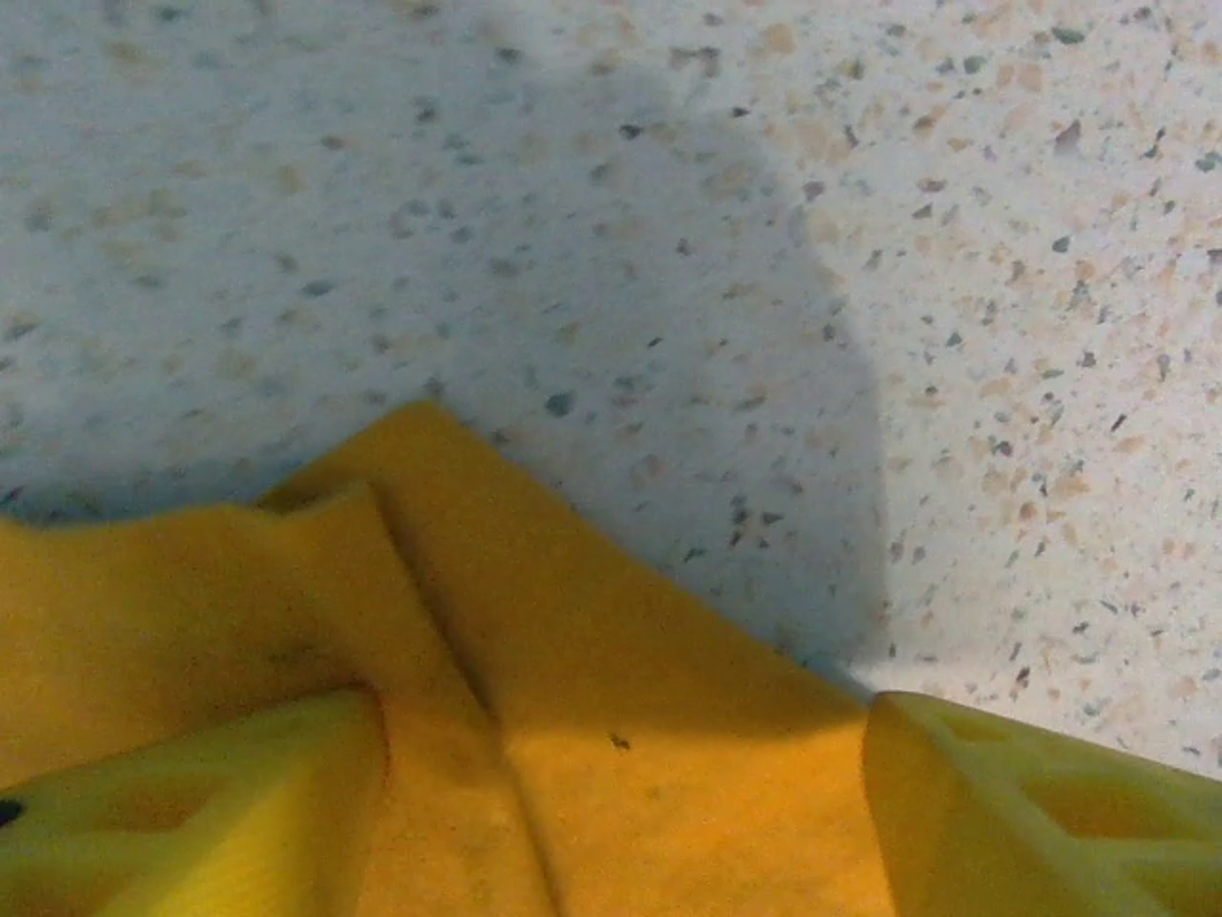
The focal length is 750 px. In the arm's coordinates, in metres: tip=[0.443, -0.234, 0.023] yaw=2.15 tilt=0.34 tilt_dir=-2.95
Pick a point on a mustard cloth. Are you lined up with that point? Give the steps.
Mustard cloth: at (608, 755)
Going straight down, the gripper lands at: (618, 719)
Error right in the image ≈ -0.001 m
Error up in the image ≈ -0.005 m
Image right, in the arm's axes = (cos(yaw), sin(yaw)) = (cos(2.15), sin(2.15)) = (-0.547, 0.837)
Image up, in the arm's axes = (-sin(yaw), cos(yaw)) = (-0.837, -0.547)
Move = error right * image right + error up * image up = -0.001 * (-0.547, 0.837) + (-0.005) * (-0.837, -0.547) = (0.005, 0.002) m
Goal = tip + move = (0.443, -0.234) + (0.005, 0.002) = (0.448, -0.232) m
Length of the move = sqrt(0.005^2 + 0.002^2) = 0.005 m
Lined up (within 0.02 m)? 0.005 < 0.02, so yes
